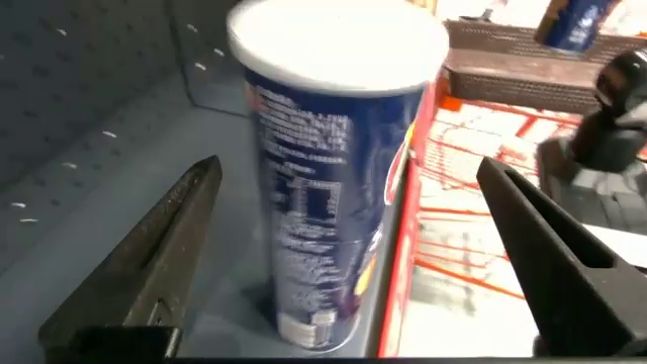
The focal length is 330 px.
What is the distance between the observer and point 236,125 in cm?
43.3

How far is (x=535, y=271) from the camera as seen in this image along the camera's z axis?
88mm

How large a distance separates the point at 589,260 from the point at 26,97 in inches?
13.90

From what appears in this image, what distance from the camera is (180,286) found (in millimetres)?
88

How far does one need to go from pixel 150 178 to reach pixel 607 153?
62.7cm

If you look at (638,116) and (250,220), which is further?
(638,116)

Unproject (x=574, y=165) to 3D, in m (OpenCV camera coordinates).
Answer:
(0.401, -0.032, 0.513)

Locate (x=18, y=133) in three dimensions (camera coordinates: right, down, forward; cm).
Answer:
(-23.3, -4.0, 25.3)

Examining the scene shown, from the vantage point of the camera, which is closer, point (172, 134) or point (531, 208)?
point (531, 208)

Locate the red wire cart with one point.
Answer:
(475,151)

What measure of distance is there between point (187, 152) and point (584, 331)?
39.0 centimetres

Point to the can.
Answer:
(324, 192)

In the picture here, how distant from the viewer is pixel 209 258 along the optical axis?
0.282 meters

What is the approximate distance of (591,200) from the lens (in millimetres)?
485

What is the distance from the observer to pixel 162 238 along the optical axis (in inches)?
3.40

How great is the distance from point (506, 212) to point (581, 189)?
0.527 metres

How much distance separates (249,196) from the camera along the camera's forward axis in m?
0.343

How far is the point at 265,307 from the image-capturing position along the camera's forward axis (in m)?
0.254

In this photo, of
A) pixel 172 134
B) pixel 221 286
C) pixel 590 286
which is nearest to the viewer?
pixel 590 286
